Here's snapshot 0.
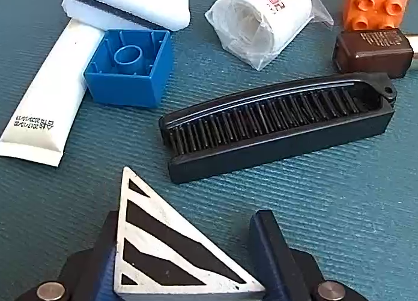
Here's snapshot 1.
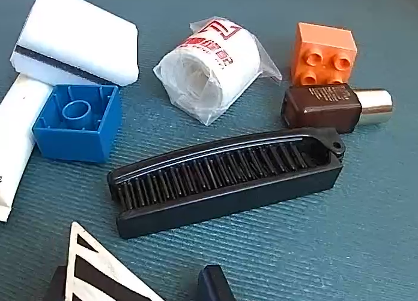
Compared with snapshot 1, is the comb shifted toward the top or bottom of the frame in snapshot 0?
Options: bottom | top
top
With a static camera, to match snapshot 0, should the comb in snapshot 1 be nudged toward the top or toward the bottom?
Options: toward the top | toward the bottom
toward the top
